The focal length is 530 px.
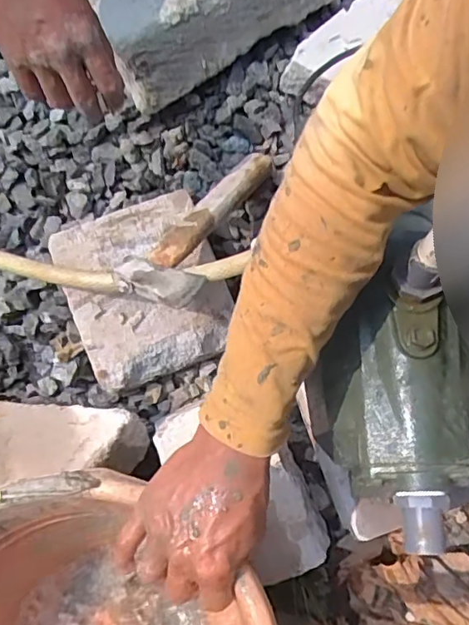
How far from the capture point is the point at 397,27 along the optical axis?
265 mm

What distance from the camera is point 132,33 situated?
564 mm

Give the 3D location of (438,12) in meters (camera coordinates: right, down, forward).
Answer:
(0.098, -0.144, 0.245)

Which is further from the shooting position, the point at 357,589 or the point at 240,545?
the point at 357,589

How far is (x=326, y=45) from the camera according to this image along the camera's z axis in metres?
0.601

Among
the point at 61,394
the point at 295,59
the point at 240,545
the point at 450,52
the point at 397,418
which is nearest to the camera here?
the point at 450,52

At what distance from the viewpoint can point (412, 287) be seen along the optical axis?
1.247 ft

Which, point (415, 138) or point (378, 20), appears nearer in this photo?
point (415, 138)

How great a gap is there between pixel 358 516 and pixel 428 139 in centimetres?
36.7

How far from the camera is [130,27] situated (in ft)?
1.849

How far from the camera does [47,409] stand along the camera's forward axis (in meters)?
0.577

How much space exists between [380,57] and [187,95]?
42.1 centimetres

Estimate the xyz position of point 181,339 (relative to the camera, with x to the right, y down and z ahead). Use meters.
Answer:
(-0.058, 0.029, 0.599)

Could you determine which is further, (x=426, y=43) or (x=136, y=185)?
(x=136, y=185)

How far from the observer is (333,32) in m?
0.603

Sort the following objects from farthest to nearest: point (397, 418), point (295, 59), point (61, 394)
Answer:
point (61, 394) → point (295, 59) → point (397, 418)

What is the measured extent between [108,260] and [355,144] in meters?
0.385

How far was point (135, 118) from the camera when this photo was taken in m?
0.672

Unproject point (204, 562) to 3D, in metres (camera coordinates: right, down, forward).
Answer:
(-0.018, 0.154, 0.334)

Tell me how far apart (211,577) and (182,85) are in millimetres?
530

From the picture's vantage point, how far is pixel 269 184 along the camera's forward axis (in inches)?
26.63

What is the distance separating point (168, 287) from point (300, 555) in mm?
297

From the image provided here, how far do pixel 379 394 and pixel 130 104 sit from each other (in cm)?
48.0
